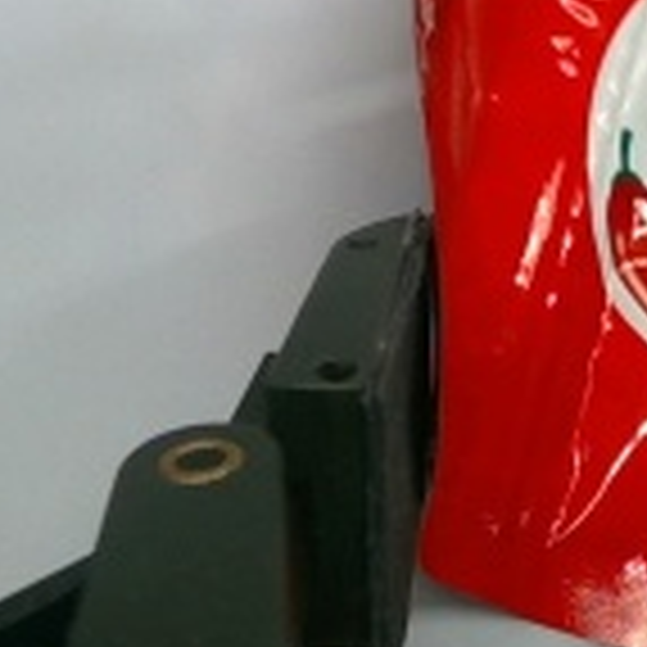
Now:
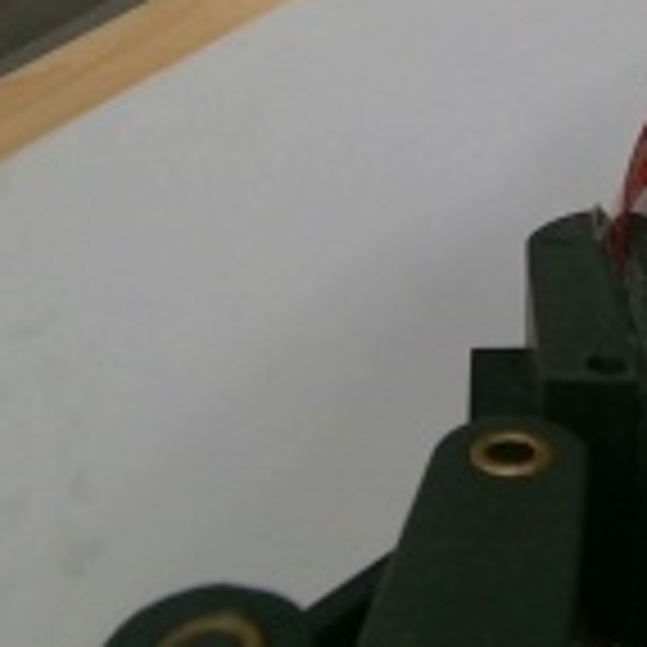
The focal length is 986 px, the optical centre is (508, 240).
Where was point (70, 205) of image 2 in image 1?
out of view
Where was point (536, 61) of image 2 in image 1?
out of view
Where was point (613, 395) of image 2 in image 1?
on the gripper
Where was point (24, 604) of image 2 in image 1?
out of view
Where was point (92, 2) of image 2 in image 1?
out of view
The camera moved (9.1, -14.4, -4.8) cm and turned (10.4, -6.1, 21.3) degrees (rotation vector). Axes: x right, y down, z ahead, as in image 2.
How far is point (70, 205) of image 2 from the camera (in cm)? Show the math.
In image 1: out of view, so can't triangulate
Depth ≈ 36.3 cm
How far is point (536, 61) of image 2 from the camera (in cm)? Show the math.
In image 1: out of view, so can't triangulate
Depth ≈ 38.3 cm
